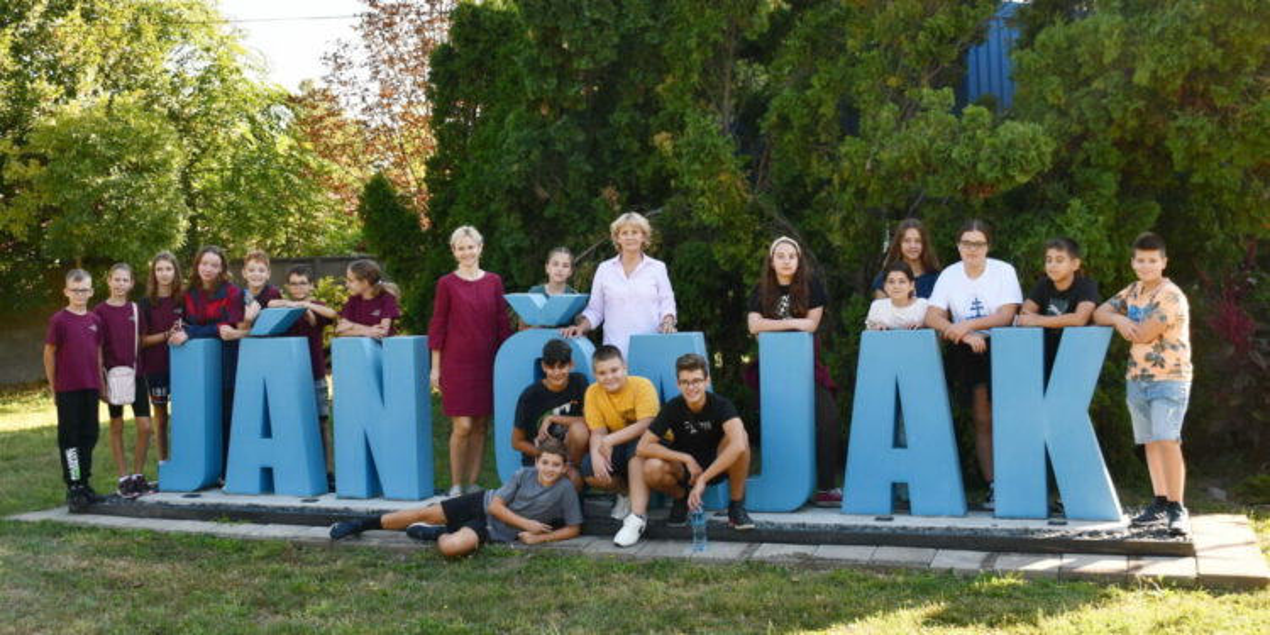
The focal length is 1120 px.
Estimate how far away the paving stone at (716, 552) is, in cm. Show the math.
Edges: (685, 551), (752, 551)
Actual size ≈ 33.8 cm
Apparent size = 752 - 685 = 67 px
Depth = focal length · actual size / apparent size = 1120 · 33.8 / 67 = 565.0 cm
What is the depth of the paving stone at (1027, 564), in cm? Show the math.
Edges: (993, 563), (1060, 565)
Actual size ≈ 30.3 cm
Apparent size = √((1060 - 993)² + (565 - 563)²) = 67 px
Depth = focal length · actual size / apparent size = 1120 · 30.3 / 67 = 506.5 cm
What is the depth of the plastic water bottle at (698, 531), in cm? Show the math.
Edges: (697, 510), (700, 553)
Actual size ≈ 22.0 cm
Apparent size = √((700 - 697)² + (553 - 510)²) = 43 px
Depth = focal length · actual size / apparent size = 1120 · 22.0 / 43 = 573.0 cm
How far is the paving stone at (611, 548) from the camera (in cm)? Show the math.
Edges: (577, 544), (648, 550)
Actual size ≈ 36.4 cm
Apparent size = √((648 - 577)² + (550 - 544)²) = 71 px
Depth = focal length · actual size / apparent size = 1120 · 36.4 / 71 = 574.2 cm
